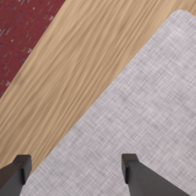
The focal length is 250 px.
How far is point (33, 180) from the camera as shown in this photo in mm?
332

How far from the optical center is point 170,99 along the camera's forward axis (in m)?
0.334

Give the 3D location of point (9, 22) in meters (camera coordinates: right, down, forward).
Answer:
(-0.369, -0.315, 1.038)

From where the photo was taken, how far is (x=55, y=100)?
1.122ft

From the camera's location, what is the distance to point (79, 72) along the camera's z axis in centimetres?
34.4

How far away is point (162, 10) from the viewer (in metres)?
0.348

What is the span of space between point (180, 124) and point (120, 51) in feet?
0.406

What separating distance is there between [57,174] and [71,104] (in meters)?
0.095

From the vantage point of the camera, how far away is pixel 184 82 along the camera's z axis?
1.101 feet

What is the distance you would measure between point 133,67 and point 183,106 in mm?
83

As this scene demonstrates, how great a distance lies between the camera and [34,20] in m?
1.033

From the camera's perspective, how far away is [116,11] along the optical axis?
0.351 metres

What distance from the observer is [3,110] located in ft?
1.129

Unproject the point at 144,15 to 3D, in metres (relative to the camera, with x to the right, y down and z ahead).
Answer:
(0.063, -0.112, 0.348)

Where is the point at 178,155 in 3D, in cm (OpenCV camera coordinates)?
(10.2, 7.3, 32.6)
